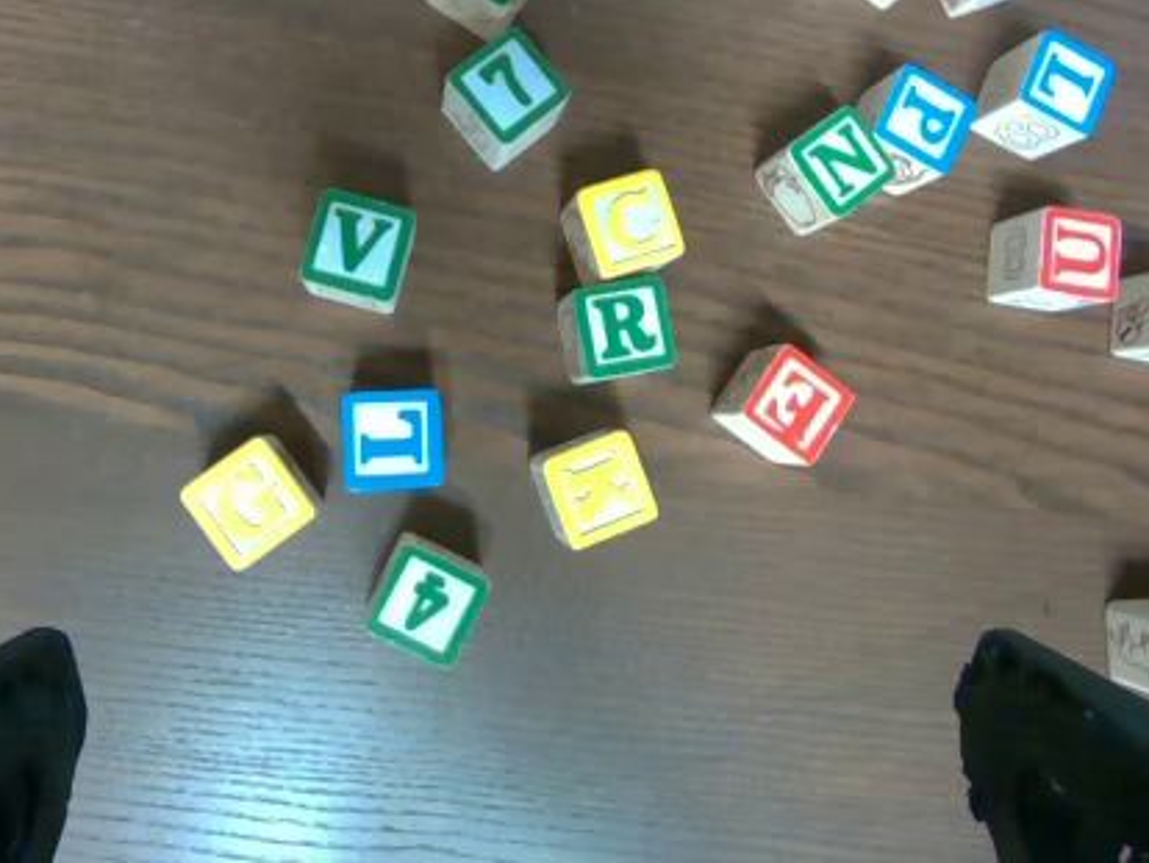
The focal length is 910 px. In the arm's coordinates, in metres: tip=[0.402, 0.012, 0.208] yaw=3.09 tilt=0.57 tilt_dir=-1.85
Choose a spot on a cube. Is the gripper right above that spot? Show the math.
Cube: pixel (248, 498)
Spot straight below the gripper: (421, 533)
Gap right in the picture ≈ -0.053 m
Gap up in the picture ≈ 0.011 m
Picture right, in the arm's axes = (cos(yaw), sin(yaw)) = (cos(3.09), sin(3.09)) = (-0.999, 0.052)
Picture up, in the arm's axes = (-sin(yaw), cos(yaw)) = (-0.052, -0.999)
Move = gap right × picture right + gap up × picture up = -0.053 × (-0.999, 0.052) + 0.011 × (-0.052, -0.999) = (0.052, -0.014) m
Target = tip + move = (0.402, 0.012) + (0.052, -0.014) = (0.454, -0.002) m
Length of the move = √(0.052² + (-0.014)²) = 0.054 m
Lined up (within 0.02 m)? 0.054 ≥ 0.02, so no
